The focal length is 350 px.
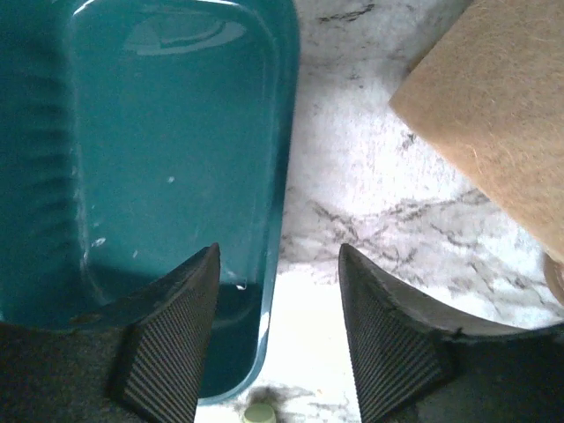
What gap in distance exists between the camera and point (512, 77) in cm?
17.3

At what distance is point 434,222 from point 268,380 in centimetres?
17.4

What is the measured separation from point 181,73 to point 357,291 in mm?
171

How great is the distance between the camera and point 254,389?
0.908ft

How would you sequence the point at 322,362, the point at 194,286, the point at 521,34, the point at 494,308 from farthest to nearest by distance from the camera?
the point at 322,362
the point at 494,308
the point at 521,34
the point at 194,286

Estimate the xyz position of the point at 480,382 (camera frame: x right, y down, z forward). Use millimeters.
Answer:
(28, 24, 49)

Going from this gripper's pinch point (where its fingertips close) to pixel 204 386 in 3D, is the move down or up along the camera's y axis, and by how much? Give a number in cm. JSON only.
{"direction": "down", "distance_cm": 8.5}

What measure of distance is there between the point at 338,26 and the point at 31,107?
184 millimetres

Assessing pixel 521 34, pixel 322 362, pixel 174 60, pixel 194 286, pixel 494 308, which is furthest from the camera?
pixel 322 362

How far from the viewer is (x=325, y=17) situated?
7.63 inches

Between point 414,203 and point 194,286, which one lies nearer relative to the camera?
point 194,286

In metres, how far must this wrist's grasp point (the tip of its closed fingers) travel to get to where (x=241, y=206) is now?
0.09

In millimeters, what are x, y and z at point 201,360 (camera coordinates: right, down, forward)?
(-28, 51, 119)

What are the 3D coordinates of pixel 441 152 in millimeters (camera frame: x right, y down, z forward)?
(87, -34, 190)

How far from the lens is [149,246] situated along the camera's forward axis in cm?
24.8

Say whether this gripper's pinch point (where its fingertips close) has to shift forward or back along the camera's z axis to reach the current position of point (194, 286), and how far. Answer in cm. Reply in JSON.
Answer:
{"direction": "back", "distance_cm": 4.1}

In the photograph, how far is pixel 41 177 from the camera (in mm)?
214

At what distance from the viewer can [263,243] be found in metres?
0.24

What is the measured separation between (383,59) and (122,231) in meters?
0.21

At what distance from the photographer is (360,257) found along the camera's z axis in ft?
0.41

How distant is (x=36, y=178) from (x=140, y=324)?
0.19m

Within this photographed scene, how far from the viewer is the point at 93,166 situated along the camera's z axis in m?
0.23

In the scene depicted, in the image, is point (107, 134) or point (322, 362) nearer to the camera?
point (107, 134)

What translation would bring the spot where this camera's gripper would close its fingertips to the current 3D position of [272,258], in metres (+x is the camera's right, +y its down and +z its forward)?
(0.000, 0.004, 0.021)

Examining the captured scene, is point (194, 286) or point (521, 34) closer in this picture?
point (194, 286)

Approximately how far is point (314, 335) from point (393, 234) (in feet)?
0.31

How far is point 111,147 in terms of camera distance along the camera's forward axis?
22.8 cm
